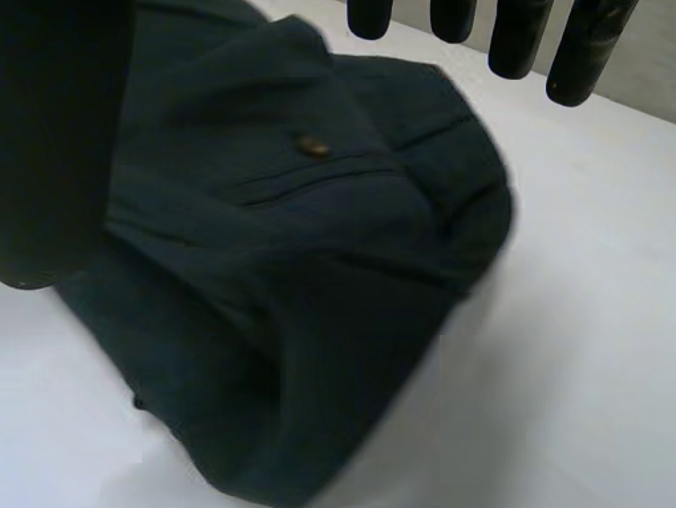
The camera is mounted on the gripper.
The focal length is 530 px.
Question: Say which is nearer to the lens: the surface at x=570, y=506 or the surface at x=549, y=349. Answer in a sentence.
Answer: Checking the surface at x=570, y=506 against the surface at x=549, y=349, the one with less depth is the surface at x=570, y=506.

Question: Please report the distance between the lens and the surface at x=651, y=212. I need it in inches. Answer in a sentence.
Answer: As far as I can tell, the surface at x=651, y=212 is 16in from the camera.

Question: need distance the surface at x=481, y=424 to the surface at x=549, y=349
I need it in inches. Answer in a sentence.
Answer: A string stretched from the surface at x=481, y=424 to the surface at x=549, y=349 would measure 3in.

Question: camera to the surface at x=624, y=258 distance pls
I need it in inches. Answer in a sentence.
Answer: The photo places the surface at x=624, y=258 at a depth of 14in.

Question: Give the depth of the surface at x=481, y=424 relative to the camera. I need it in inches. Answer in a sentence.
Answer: The photo places the surface at x=481, y=424 at a depth of 10in.

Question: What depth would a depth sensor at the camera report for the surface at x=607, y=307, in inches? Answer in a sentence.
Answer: The z-distance from the camera to the surface at x=607, y=307 is 12in.

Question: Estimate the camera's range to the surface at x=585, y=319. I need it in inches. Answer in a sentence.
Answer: The camera sees the surface at x=585, y=319 at a depth of 12in.

